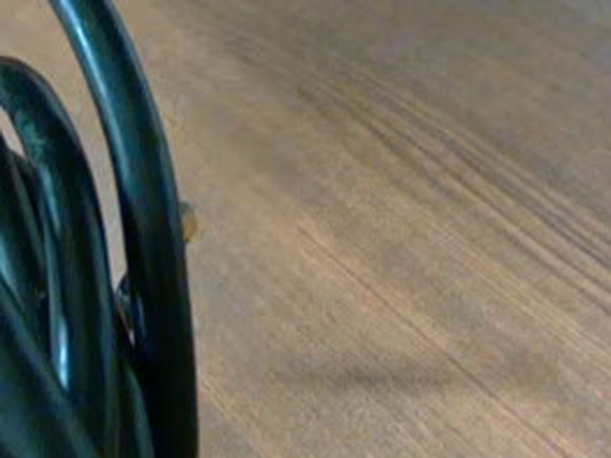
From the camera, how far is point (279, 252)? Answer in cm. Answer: I'd say 44.2 cm.
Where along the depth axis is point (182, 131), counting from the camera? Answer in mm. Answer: I'd estimate 486 mm.
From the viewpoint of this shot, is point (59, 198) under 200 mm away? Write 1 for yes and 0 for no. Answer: 1
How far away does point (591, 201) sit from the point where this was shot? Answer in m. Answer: It's 0.434 m away.
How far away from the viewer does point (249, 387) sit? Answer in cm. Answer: It's 40.9 cm away.
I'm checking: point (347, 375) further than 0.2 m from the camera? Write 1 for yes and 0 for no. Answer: 1
